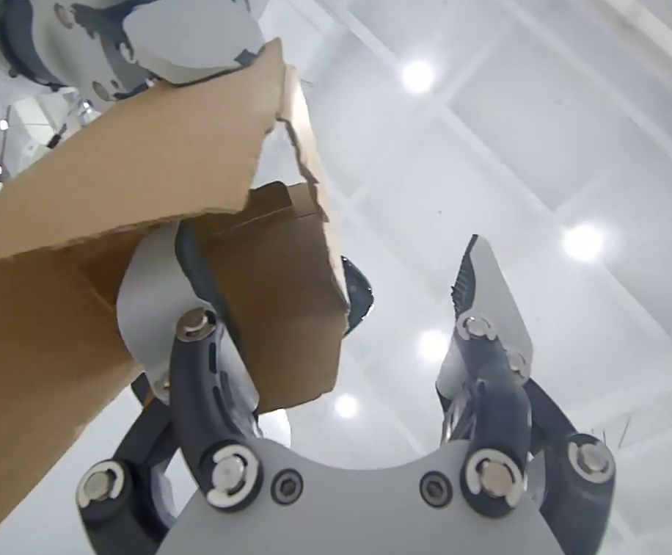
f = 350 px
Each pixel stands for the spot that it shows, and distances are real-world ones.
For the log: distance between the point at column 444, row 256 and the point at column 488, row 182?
1.66 m.
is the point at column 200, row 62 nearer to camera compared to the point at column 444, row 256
Yes.
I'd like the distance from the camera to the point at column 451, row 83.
6.02 m.
